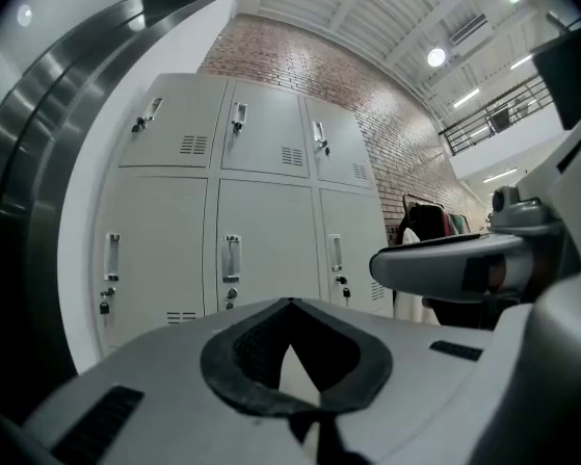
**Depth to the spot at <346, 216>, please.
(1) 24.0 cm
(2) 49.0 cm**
2

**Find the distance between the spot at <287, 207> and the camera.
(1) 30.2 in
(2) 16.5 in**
2

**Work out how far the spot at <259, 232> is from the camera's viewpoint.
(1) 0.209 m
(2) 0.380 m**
2

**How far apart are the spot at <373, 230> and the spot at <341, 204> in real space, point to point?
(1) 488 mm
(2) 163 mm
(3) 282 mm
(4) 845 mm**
2

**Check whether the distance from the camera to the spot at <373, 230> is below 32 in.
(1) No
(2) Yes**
2

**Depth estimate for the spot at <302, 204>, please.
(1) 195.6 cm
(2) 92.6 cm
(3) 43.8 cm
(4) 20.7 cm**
3

